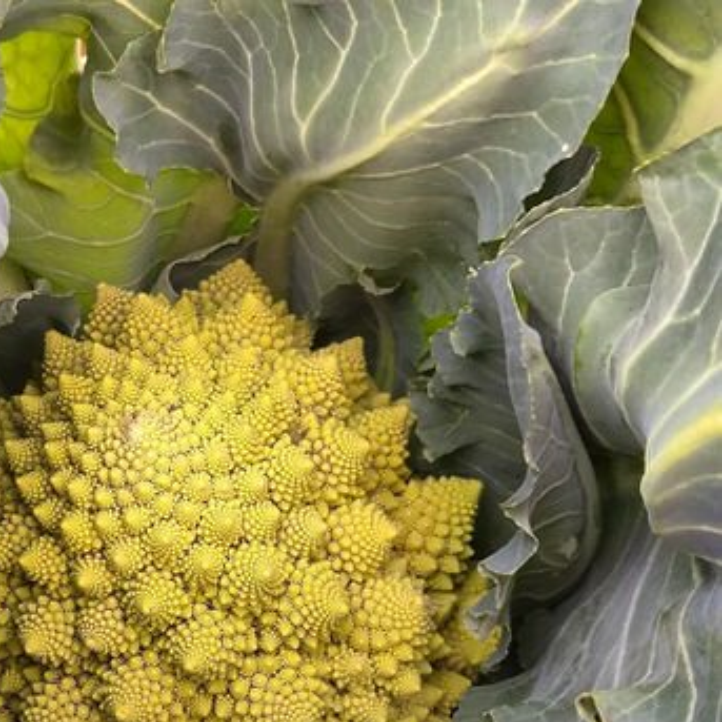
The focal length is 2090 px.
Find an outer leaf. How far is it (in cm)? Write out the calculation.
Position in the image: (510, 445)
Endpoints: (472, 281), (548, 600)
Span in pixels = √((548 - 472)² + (600 - 281)²) = 328 px
True span ≈ 9.0 cm
Depth = focal length · true span / span in pixels = 2090 · 9.0 / 328 = 57.3 cm
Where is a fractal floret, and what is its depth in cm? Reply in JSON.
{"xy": [215, 584], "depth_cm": 56.7}
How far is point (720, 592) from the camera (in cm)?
51.6
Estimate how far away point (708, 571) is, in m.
0.53
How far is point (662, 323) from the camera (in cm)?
51.7
